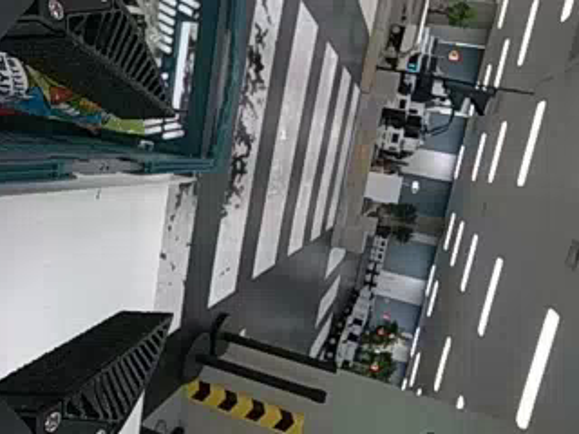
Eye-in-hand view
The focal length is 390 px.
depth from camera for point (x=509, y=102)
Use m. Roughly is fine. The camera is 7.69 m from point (x=509, y=102).
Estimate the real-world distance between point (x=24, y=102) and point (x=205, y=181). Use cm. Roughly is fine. About 194 cm, straight-line.
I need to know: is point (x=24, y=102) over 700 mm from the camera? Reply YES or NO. NO
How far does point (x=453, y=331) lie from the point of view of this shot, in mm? Close to 7993 mm.
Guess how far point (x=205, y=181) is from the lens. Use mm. 2241 mm.
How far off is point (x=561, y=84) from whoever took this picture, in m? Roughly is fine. 4.83 m from the camera.
